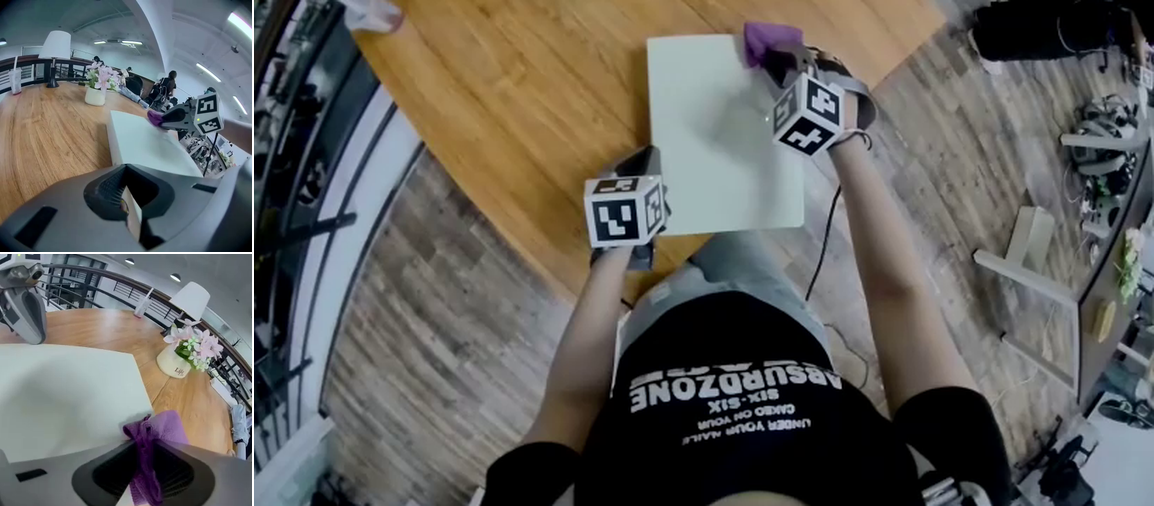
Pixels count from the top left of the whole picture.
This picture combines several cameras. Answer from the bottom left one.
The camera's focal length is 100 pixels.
### I'd like to know the distance between the cloth near (161,428) and the board near (54,397). I need it in cm. Round it. Write numbers in words.
Fourteen centimetres

### depth of the spot at pixel (104,360) relative to the cloth near (161,428), how much more
I need it in cm. Round it. Write numbers in words.
Nine centimetres

### Estimate how far from the lens the board near (54,397) is. I need it in cm. Round it. Write numbers in words.
Twelve centimetres

